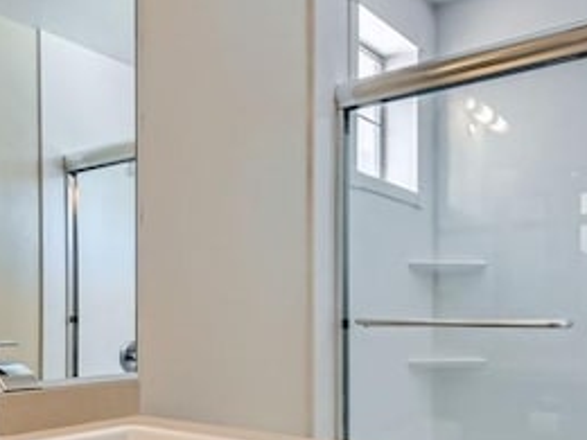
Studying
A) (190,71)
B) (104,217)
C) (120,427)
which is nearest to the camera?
(120,427)

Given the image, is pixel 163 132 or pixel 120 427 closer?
pixel 120 427

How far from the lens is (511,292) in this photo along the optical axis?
244cm

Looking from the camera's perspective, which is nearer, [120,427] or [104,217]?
[120,427]

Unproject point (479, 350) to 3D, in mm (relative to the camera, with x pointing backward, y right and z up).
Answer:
(-2487, 723, -517)

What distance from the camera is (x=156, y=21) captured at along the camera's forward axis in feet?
5.15

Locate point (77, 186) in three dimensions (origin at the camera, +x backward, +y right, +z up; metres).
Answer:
(-1.36, -0.45, 0.06)

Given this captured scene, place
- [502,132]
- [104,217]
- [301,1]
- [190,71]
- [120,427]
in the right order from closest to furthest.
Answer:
[120,427] → [104,217] → [190,71] → [301,1] → [502,132]

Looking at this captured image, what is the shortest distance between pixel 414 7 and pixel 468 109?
0.54m

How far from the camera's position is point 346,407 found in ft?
6.91

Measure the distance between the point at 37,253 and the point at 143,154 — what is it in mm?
342

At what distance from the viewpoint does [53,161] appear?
133cm

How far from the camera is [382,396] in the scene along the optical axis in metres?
2.30

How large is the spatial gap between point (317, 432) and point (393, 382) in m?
0.49

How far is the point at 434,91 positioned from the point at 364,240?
1.78ft

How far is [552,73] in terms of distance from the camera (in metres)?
2.21

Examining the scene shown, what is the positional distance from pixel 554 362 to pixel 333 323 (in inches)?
33.2

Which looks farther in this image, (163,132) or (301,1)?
(301,1)

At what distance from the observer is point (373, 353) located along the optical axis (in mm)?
2290

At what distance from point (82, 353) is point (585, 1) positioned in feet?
7.66

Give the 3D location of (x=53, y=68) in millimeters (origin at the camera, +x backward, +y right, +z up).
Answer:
(-1356, -484, 294)

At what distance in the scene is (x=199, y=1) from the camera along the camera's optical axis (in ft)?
5.59

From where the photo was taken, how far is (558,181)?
243 centimetres
